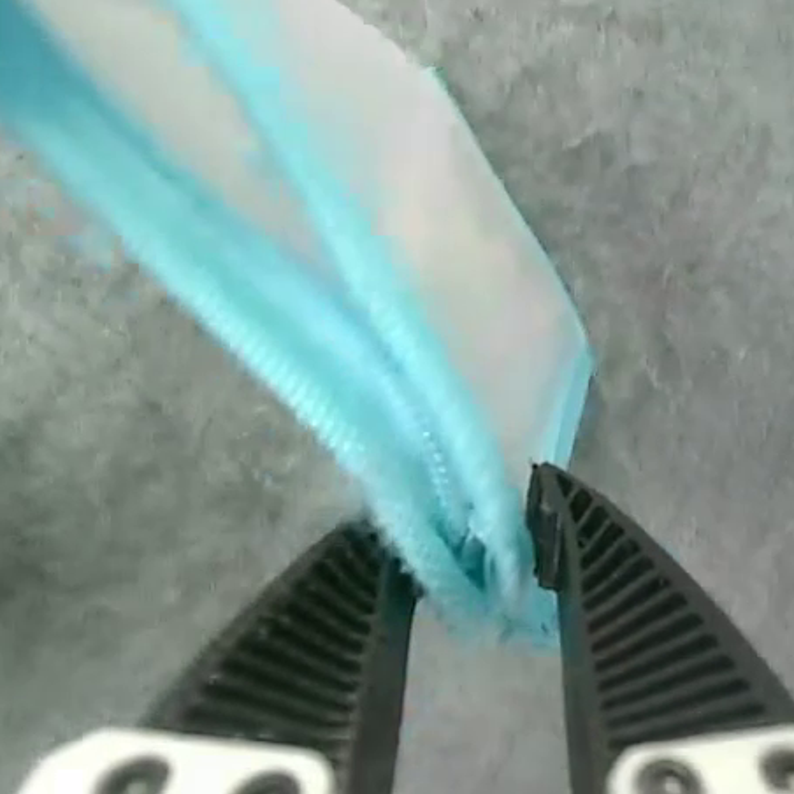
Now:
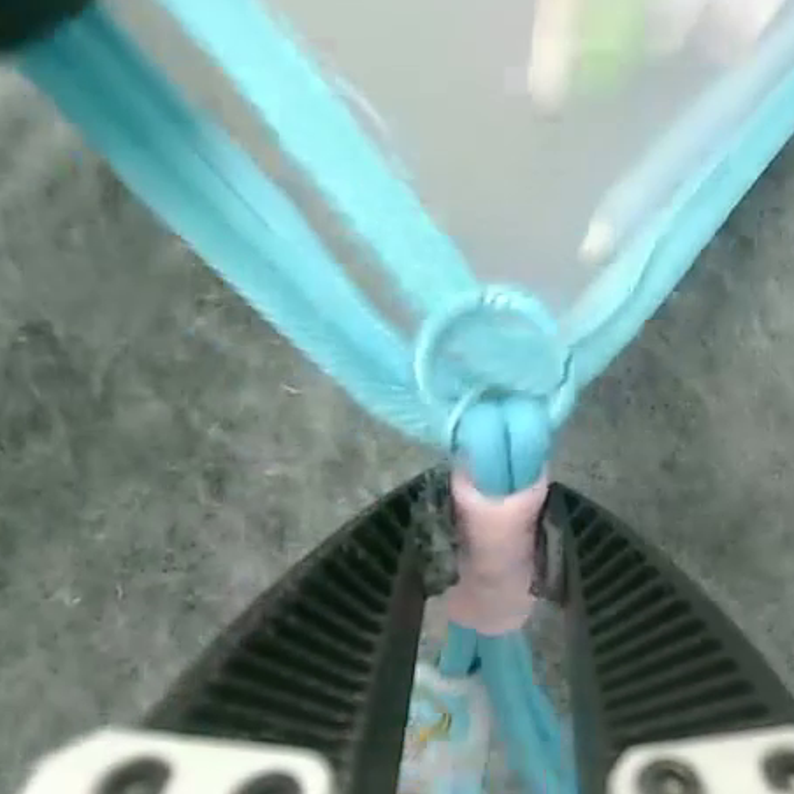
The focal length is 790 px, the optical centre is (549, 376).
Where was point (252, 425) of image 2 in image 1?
[266, 457]
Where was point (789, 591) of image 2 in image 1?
hidden
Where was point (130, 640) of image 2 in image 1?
[189, 605]
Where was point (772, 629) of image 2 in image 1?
hidden
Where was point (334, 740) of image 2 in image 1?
on the gripper
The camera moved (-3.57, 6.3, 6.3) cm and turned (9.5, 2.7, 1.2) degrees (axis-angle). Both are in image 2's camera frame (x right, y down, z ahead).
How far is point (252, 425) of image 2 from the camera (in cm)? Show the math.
In image 1: (266, 457)
Lens distortion: small
Corrected for the turn = (266, 457) rotated by (-9.5, -2.7, -1.2) degrees = (216, 603)
Parallax in y = 603 - 425 = 178 px
Pixels from centre = 603 - 376 = 227 px
Depth = (focal length × move down - pixels from centre × move ahead) / parallax = (790 × 6.3 - 227 × 6.3) / 178 = (4977 - 1430.1) / 178 = 3546.9 / 178 = 19.9 cm
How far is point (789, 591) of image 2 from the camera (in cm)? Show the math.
In image 1: hidden, so can't triangulate
Estimated depth ≈ 22.4 cm
